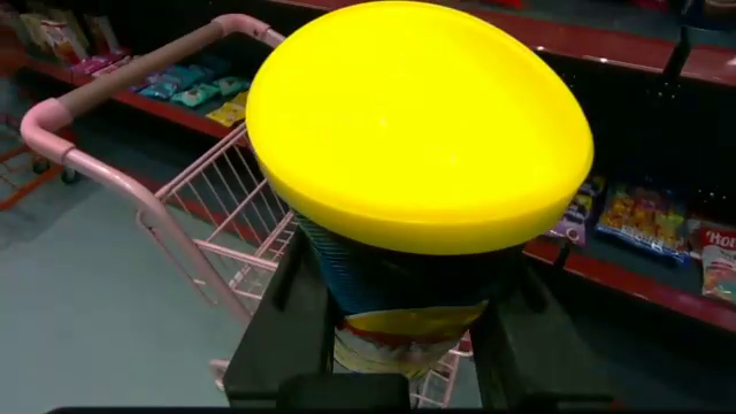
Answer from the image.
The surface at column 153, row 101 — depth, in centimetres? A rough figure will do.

117 cm.

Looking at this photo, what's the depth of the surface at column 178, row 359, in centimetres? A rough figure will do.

114 cm.

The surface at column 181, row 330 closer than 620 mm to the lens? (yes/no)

No.

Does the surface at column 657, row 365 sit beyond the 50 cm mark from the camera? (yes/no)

Yes.

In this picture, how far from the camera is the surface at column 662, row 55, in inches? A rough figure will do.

19 in.

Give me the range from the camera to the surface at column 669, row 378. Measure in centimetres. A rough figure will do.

99 cm.

